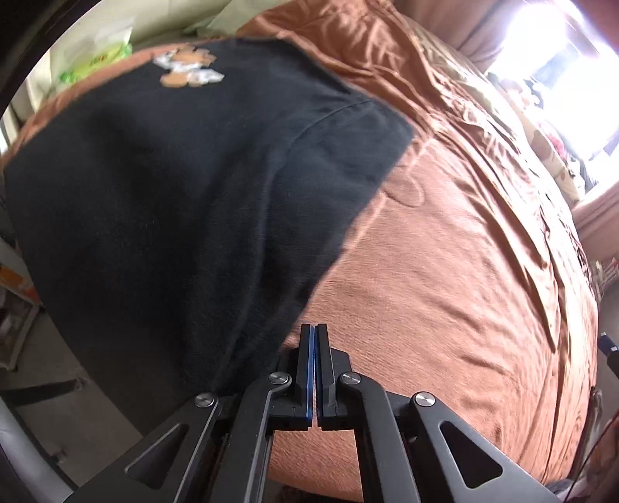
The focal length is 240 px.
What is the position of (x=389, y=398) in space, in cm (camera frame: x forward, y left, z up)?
(7.2, -2.8, -4.5)

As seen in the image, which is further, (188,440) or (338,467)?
(338,467)

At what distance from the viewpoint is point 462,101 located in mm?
421

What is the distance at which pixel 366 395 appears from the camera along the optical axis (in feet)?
0.223

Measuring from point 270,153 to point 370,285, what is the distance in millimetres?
95

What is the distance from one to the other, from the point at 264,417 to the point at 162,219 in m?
0.085

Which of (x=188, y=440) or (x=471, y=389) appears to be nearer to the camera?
(x=188, y=440)

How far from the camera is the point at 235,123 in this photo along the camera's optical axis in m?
0.126

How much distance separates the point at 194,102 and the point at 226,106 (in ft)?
0.081

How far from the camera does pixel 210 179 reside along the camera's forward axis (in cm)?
10.1

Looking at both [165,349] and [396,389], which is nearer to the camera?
[165,349]

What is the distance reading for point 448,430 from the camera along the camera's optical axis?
5.1 centimetres

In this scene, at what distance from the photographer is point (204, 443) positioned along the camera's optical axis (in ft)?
0.154

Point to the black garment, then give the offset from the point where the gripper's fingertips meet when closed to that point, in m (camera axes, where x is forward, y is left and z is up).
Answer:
(174, 201), offset (-0.040, 0.060, 0.064)

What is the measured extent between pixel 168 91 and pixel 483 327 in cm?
31.9

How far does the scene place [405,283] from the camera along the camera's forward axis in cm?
14.7

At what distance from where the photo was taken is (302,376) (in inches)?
3.09

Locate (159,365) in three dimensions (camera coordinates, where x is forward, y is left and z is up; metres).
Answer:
(0.072, 0.057, -0.037)
